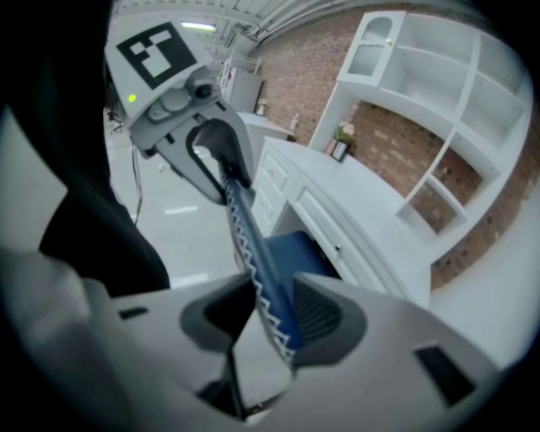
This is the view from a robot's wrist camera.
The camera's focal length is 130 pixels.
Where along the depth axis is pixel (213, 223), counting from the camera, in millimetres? Roughly 1049 mm.
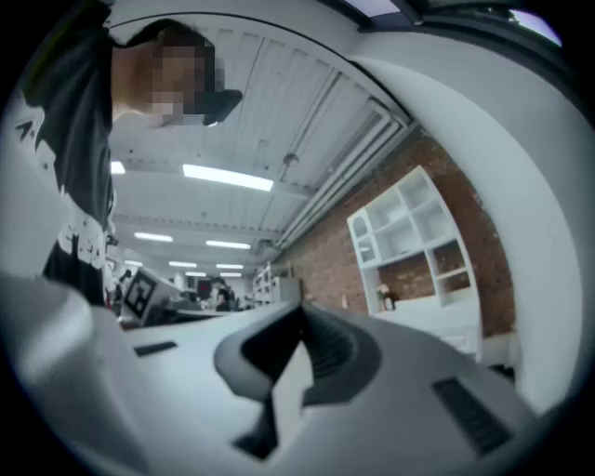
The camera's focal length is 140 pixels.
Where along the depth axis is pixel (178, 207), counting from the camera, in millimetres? Roughly 2376 mm.
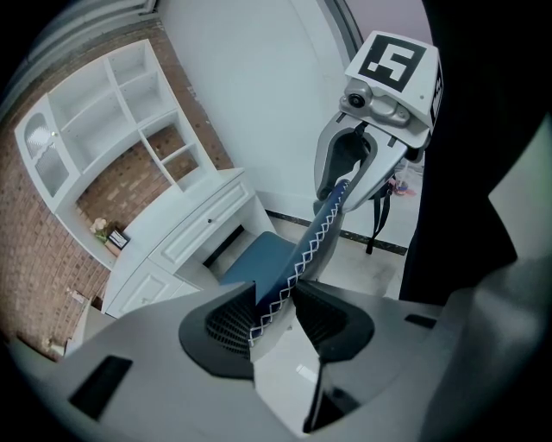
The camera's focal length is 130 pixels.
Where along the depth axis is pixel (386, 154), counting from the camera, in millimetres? Roughly 96 mm.
